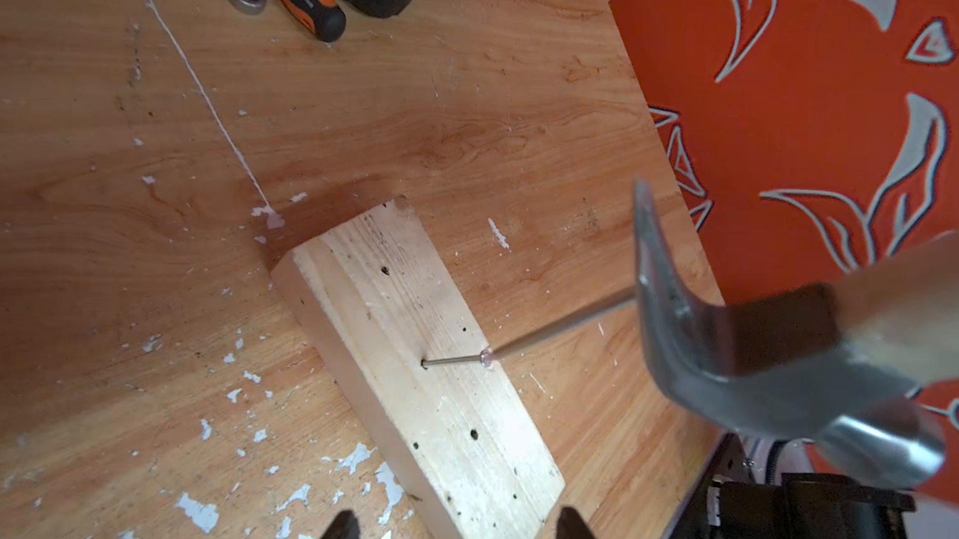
From the tips of the fingers, how far is it to the wood block at pixel column 365, row 284 (millimetres)? Leave out the unit. 141
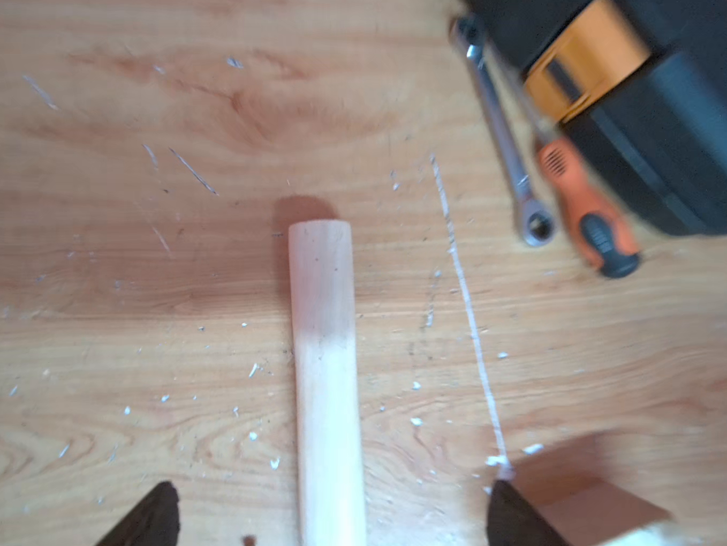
From the tips of the fingers, how far is it to the screwdriver at pixel column 595, row 223 (millimetres)? Leave out the unit. 204
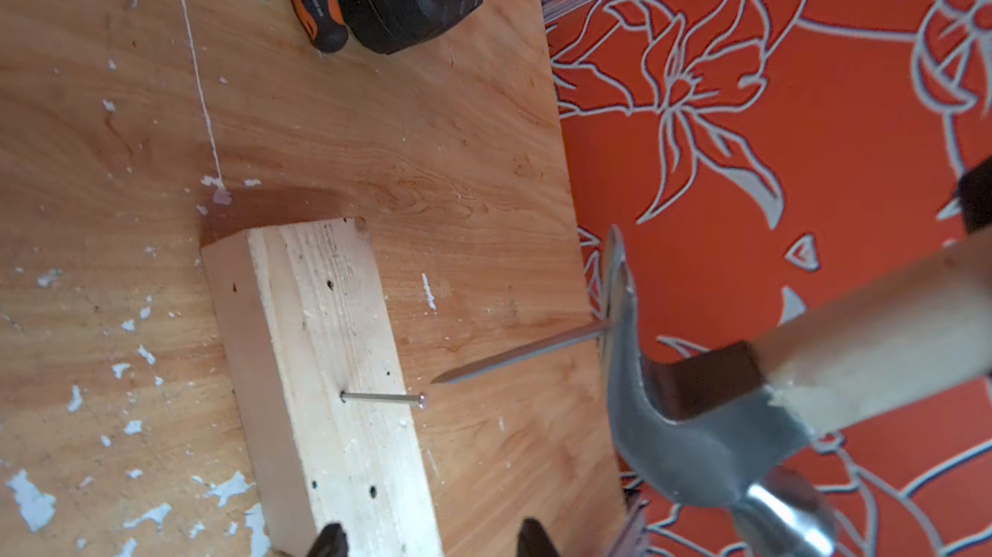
From the tips of the fingers, how far is it to the wood block at pixel column 297, row 291 (millimetres)? Leave out the unit. 150
